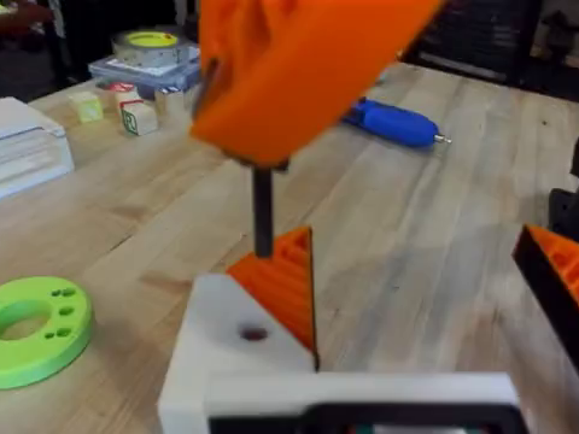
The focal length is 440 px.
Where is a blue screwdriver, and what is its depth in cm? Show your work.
Location: (391, 122)
Opposite edges: (390, 140), (401, 108)
Span in pixels = √((401 − 390)² + (140 − 108)²) = 34 px
Real span ≈ 4.6 cm
Distance = focal length × real span ÷ span in pixels = 440 × 4.6 ÷ 34 = 59.5 cm
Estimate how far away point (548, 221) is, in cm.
51.2
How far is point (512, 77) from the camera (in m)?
1.661
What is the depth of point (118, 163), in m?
0.516
